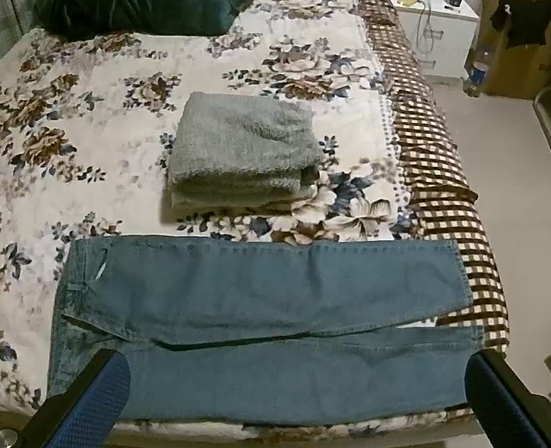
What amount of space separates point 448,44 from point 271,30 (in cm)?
81.6

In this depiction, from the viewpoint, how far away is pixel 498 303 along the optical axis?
0.612m

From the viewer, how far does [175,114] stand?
89.9 cm

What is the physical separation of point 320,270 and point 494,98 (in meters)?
1.530

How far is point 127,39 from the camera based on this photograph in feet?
3.688

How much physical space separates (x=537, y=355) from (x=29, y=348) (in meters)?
1.257

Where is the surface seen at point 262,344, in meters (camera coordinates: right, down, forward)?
(-0.021, 0.182, 0.589)

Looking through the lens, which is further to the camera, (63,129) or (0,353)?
(63,129)

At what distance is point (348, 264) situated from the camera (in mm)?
644

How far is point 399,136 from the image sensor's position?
83.1cm

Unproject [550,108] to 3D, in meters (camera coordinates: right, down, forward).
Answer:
(1.330, -0.579, 1.572)

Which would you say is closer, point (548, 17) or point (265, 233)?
point (265, 233)

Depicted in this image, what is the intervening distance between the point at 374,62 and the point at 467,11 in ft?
2.514

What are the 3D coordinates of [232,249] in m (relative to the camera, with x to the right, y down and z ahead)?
(-0.072, 0.042, 0.665)

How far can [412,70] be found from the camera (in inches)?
40.03

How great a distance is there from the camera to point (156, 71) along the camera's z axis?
100.9 cm

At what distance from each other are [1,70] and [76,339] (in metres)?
1.088

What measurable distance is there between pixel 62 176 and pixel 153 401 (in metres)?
0.524

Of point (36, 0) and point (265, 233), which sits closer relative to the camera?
point (265, 233)

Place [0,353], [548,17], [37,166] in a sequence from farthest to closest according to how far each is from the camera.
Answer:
[548,17]
[37,166]
[0,353]

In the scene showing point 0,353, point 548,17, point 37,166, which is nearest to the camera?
point 0,353

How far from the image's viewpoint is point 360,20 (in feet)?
3.950

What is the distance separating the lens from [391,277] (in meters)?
0.631
